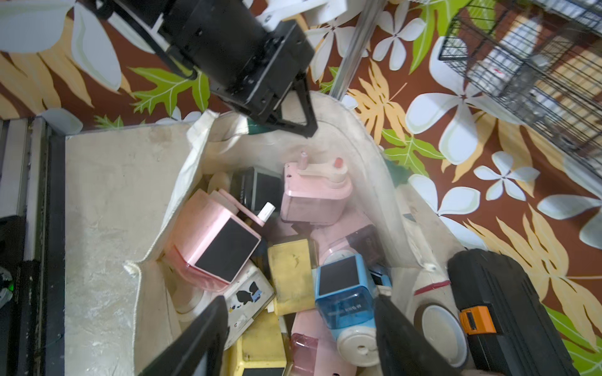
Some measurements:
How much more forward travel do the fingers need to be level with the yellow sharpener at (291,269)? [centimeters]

Approximately 12.2 centimeters.

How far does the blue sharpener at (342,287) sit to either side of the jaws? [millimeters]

About 41 millimeters to the right, I think.

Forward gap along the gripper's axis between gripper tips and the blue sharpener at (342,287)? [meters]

0.084 meters in the pointing direction.

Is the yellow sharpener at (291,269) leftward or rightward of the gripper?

Easy: left.

